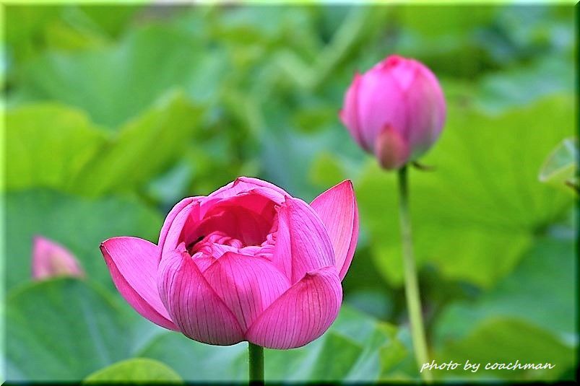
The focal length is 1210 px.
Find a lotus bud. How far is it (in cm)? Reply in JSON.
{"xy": [395, 111], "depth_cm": 105.5}
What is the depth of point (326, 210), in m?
0.783
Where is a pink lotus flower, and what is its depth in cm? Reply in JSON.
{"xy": [242, 265], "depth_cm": 72.2}
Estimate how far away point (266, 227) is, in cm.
76.4
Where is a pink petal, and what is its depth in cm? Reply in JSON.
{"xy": [339, 221], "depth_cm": 77.7}
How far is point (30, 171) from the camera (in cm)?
156.7
